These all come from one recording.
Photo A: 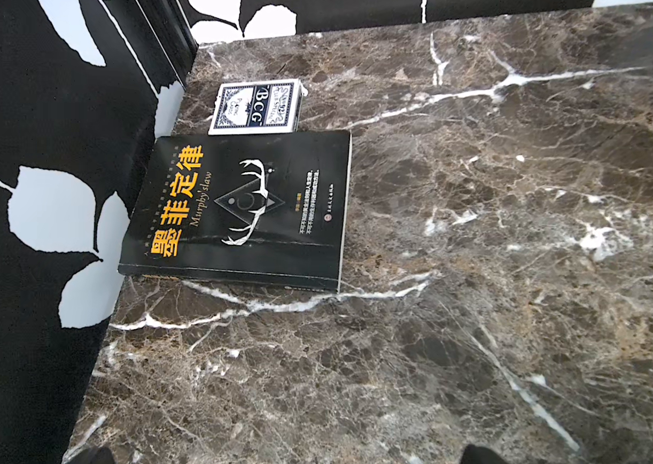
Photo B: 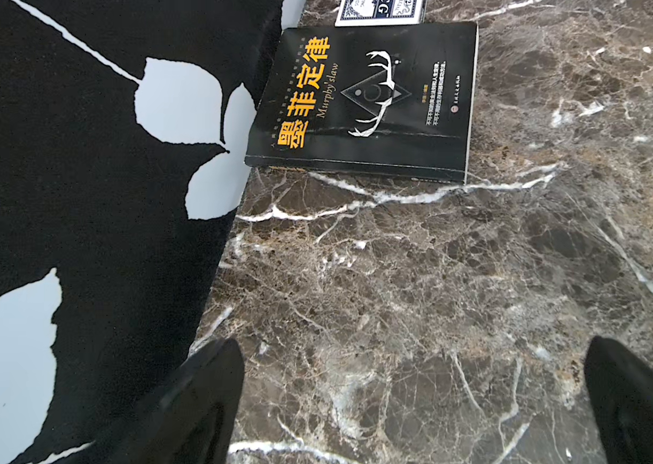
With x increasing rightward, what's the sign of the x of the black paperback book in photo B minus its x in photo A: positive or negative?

positive

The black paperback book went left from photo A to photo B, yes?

no

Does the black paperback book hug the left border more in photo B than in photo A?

no

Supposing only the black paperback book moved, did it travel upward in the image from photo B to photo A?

no

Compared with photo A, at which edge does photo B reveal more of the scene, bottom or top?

bottom

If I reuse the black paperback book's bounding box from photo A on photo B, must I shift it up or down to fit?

up

